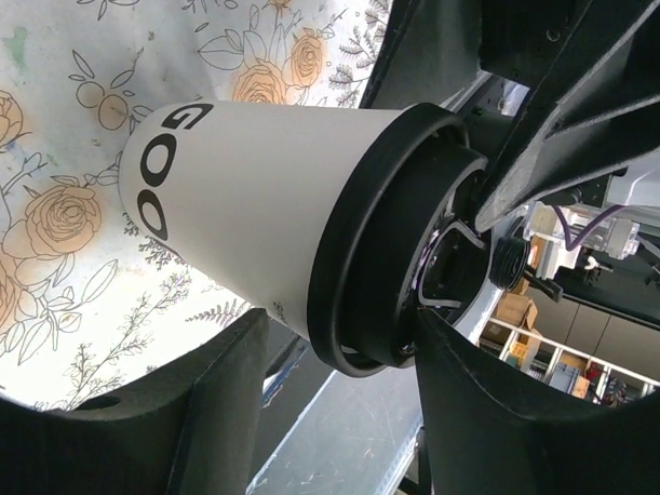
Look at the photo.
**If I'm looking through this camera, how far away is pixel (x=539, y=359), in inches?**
I'd estimate 161.7 inches.

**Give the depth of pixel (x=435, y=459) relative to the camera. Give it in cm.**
The camera is 10.8 centimetres from pixel (x=435, y=459).

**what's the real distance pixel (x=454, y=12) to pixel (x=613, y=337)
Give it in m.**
About 4.666 metres apart.

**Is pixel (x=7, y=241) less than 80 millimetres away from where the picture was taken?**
No.

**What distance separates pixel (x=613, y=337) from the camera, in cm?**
402.2 centimetres, roughly.

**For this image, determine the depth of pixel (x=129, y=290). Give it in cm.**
It's 20.3 centimetres away.

